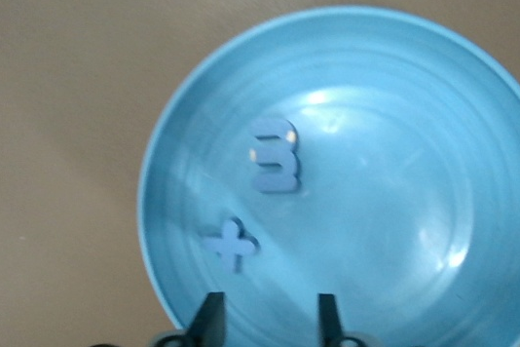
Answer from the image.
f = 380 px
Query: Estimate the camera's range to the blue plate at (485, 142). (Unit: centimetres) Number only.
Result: 17.6
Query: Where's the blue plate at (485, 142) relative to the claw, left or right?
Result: right
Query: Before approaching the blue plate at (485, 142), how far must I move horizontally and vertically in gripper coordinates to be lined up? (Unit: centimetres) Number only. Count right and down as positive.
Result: (10.0, -8.1)
